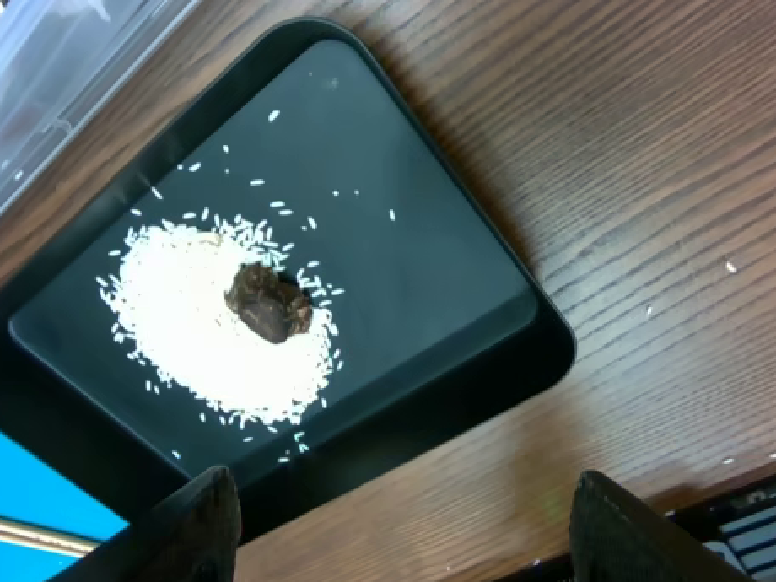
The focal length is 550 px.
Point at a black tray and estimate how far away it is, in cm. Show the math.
Position in the image: (458, 341)
Endpoints: (117, 178), (393, 466)
Apparent span = √((393 - 117)² + (466 - 178)²) = 399 px
Actual span ≈ 19.8 cm
Distance from the camera = focal length × actual span / apparent span = 550 × 19.8 / 399 = 27.3 cm
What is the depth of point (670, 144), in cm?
23.4
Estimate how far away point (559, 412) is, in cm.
31.0
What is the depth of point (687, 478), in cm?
32.9
